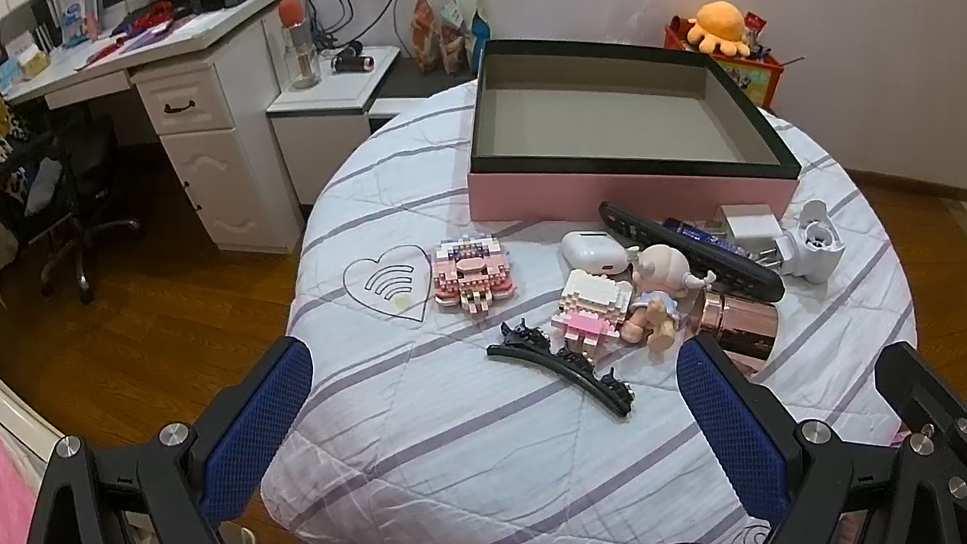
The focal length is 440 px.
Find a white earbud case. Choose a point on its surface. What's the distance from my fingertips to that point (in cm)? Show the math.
Where the fingertips would meet: pixel (489, 327), depth ≈ 13.1 cm
White earbud case: pixel (598, 248), depth ≈ 29.5 cm
Ahead = object depth − fingertip depth = 29.5 − 13.1 = 16.4 cm
Right of the fingertips ≈ 7.4 cm
Down from the fingertips ≈ -1.0 cm
Straight-line distance = √(ahead² + right² + down²) = √(16.4² + 7.4² + (-1.0)²) = 18.0 cm
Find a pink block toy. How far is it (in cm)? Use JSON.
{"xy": [471, 277], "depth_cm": 28.1}
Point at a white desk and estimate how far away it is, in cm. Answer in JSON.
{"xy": [166, 63], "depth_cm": 81.6}
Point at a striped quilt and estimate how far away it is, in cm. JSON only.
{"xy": [502, 422], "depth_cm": 22.5}
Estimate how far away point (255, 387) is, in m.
0.081
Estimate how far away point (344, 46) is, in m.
1.284
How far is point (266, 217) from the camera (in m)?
1.161
